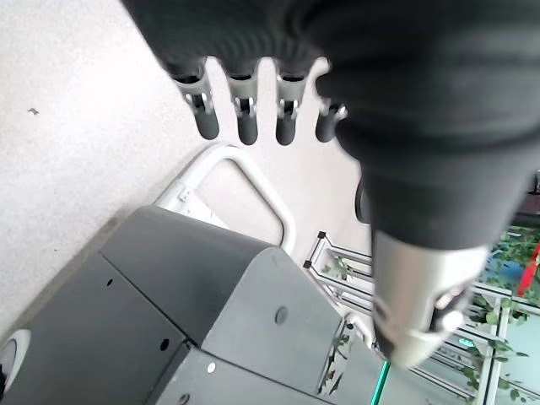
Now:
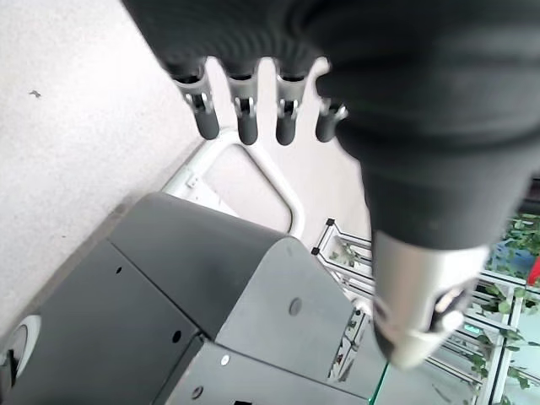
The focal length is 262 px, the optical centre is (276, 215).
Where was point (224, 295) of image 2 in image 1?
[211, 304]
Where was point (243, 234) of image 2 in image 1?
[231, 245]
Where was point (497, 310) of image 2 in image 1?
[485, 321]
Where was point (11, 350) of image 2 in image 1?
[0, 364]
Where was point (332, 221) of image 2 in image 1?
[324, 234]
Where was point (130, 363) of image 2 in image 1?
[118, 372]
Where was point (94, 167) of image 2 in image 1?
[88, 181]
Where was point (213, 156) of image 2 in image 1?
[205, 170]
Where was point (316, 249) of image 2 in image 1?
[308, 262]
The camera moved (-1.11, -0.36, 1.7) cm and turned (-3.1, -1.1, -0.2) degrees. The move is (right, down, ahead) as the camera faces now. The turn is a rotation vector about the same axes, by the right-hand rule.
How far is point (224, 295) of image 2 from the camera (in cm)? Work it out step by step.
Match in image 1: (211, 304)
Lens distortion: small
With the camera's turn undone = (211, 304) rotated by (3.1, 1.1, 0.2) degrees = (217, 288)
Shift in x = 217 - 224 = -7 px, too small to triangulate
Depth ≈ 28.9 cm
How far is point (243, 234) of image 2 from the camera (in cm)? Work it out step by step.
Match in image 1: (231, 245)
Lens distortion: small
With the camera's turn undone = (231, 245) rotated by (3.1, 1.1, 0.2) degrees = (236, 230)
Shift in x = 236 - 243 = -7 px, too small to triangulate
Depth ≈ 35.0 cm
